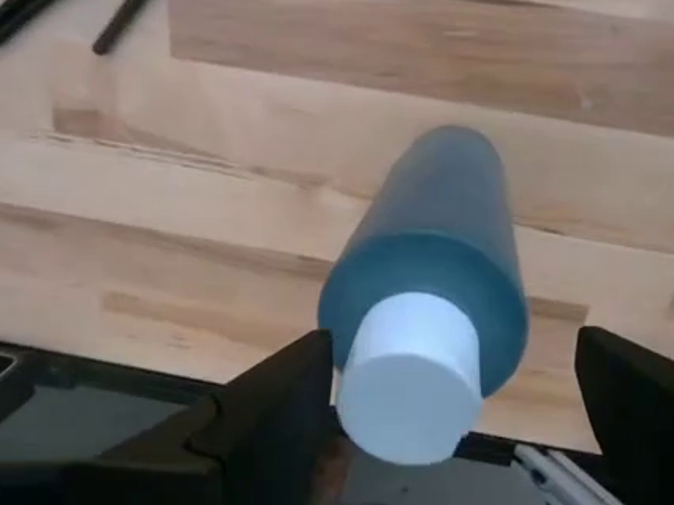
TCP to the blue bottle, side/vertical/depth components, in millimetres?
9 millimetres left; 13 millimetres up; 7 millimetres back.
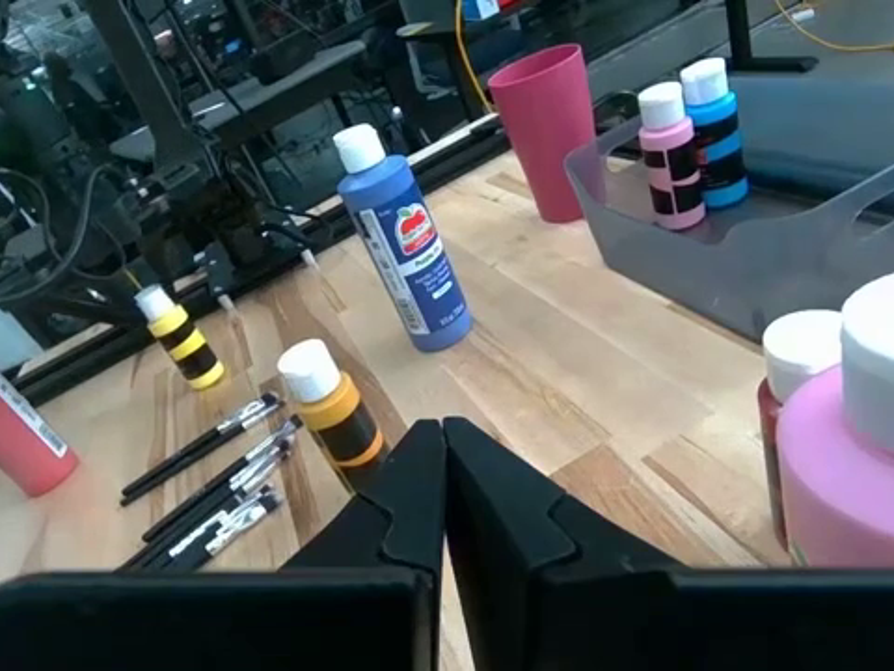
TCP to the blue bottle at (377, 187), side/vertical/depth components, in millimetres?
22 millimetres left; 11 millimetres up; 298 millimetres forward.
